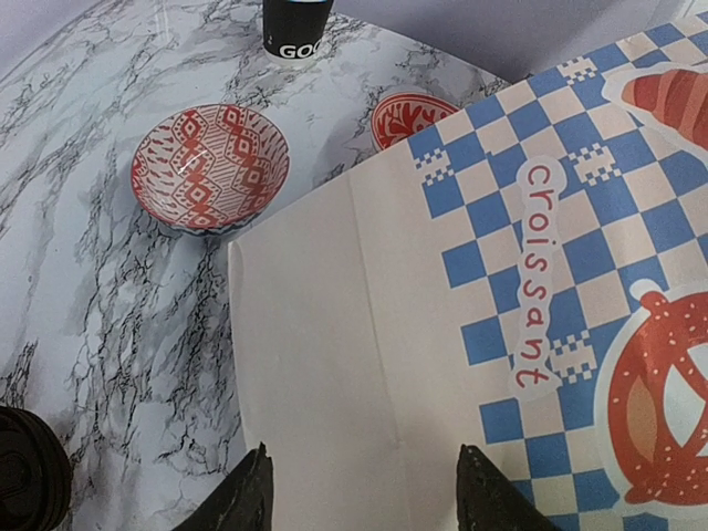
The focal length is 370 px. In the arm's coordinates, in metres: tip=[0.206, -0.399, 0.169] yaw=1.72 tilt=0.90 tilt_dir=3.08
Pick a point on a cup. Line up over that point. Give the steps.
Cup: pixel (293, 22)
Going straight down, the gripper lands at: (307, 450)
Gap right in the picture: about -0.047 m
Gap up in the picture: about 0.385 m
Picture right, in the arm's axes = (cos(yaw), sin(yaw)) = (cos(1.72), sin(1.72)) = (-0.149, 0.989)
Picture up, in the arm's axes = (-sin(yaw), cos(yaw)) = (-0.989, -0.149)
Move = gap right * picture right + gap up * picture up = -0.047 * (-0.149, 0.989) + 0.385 * (-0.989, -0.149) = (-0.374, -0.104) m
New position = tip + move = (0.206, -0.399) + (-0.374, -0.104) = (-0.168, -0.503) m
Length of the move = sqrt((-0.374)^2 + (-0.104)^2) = 0.388 m
Already lined up (within 0.02 m)? 0.388 >= 0.02, so no
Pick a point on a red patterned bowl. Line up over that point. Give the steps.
Red patterned bowl: pixel (404, 113)
Going straight down, the gripper lands at: (307, 450)
Gap right in the picture: about 0.071 m
Gap up in the picture: about 0.286 m
Picture right, in the arm's axes = (cos(yaw), sin(yaw)) = (cos(1.72), sin(1.72)) = (-0.149, 0.989)
Picture up, in the arm's axes = (-sin(yaw), cos(yaw)) = (-0.989, -0.149)
Move = gap right * picture right + gap up * picture up = 0.071 * (-0.149, 0.989) + 0.286 * (-0.989, -0.149) = (-0.293, 0.028) m
New position = tip + move = (0.206, -0.399) + (-0.293, 0.028) = (-0.087, -0.371) m
Length of the move = sqrt((-0.293)^2 + 0.028^2) = 0.294 m
Already lined up (within 0.02 m)? 0.294 >= 0.02, so no
